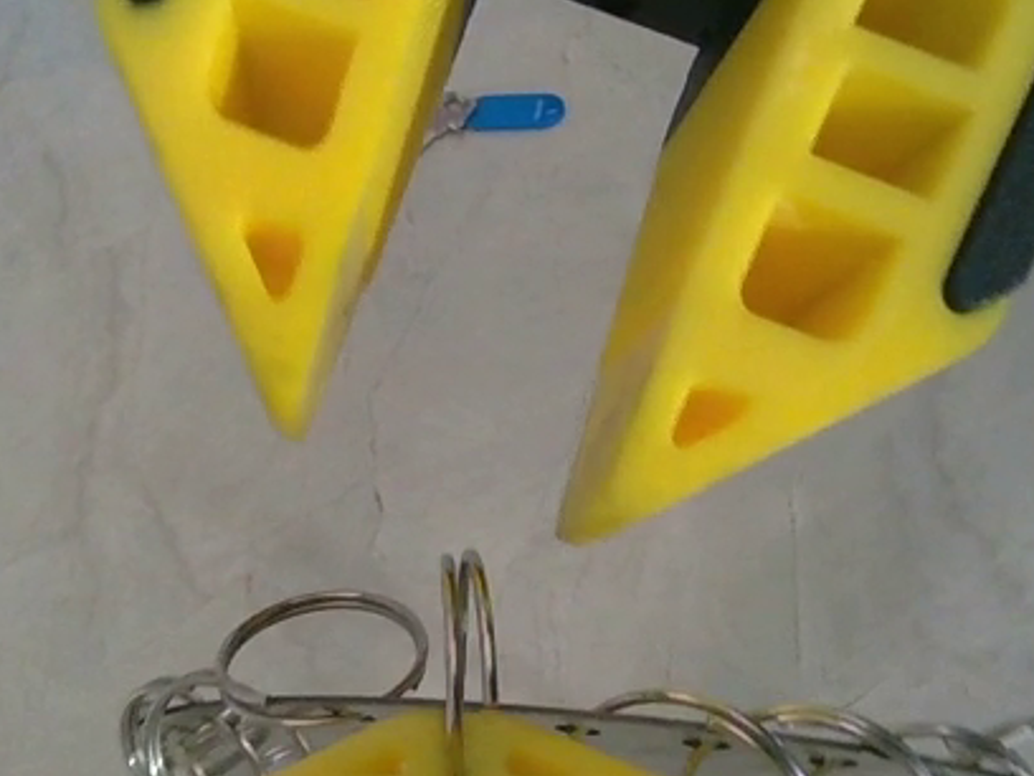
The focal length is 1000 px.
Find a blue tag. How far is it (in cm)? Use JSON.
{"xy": [500, 112], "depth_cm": 45.9}
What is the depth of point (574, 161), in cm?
43.5
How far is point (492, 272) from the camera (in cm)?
40.9
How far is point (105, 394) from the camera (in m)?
0.42
